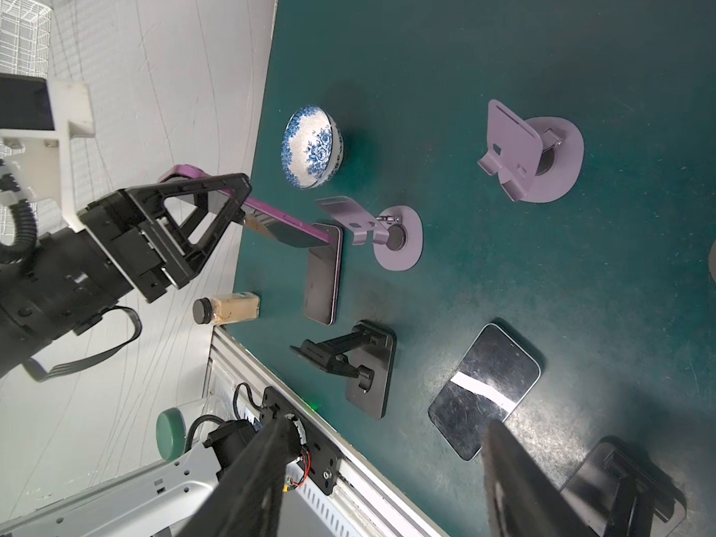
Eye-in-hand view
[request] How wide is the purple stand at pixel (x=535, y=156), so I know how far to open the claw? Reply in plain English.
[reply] The true width of the purple stand at pixel (x=535, y=156) is 10.0 cm.
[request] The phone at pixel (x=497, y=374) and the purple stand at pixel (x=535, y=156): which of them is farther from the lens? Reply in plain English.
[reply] As for the phone at pixel (x=497, y=374) and the purple stand at pixel (x=535, y=156), the farther away is the phone.
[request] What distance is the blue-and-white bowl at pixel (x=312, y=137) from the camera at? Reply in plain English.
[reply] The depth of the blue-and-white bowl at pixel (x=312, y=137) is 53.2 cm.
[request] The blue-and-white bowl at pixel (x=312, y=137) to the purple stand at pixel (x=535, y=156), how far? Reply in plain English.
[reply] The direct distance between the blue-and-white bowl at pixel (x=312, y=137) and the purple stand at pixel (x=535, y=156) works out to 34.7 cm.
